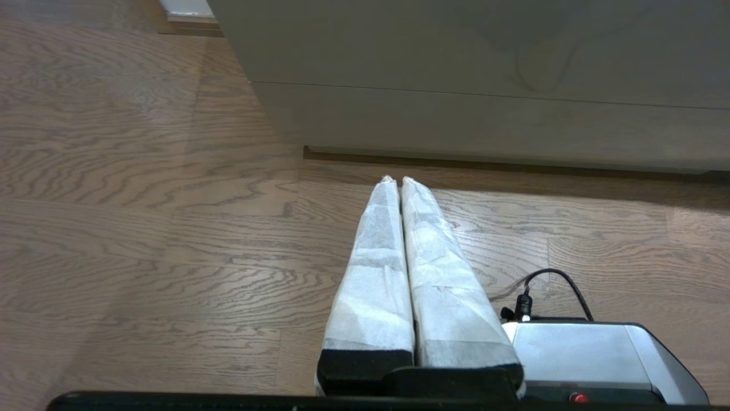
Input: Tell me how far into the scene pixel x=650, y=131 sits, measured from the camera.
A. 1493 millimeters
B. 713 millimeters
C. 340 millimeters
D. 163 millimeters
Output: B
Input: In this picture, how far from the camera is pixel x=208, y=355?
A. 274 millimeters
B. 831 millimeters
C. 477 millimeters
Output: B
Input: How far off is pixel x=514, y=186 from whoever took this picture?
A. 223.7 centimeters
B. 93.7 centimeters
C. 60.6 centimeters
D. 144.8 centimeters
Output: B
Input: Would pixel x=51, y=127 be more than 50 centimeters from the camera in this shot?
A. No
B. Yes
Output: B
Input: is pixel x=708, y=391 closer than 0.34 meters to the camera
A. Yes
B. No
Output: B
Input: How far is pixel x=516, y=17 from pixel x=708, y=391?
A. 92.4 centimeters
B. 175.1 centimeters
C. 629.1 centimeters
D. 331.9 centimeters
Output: A
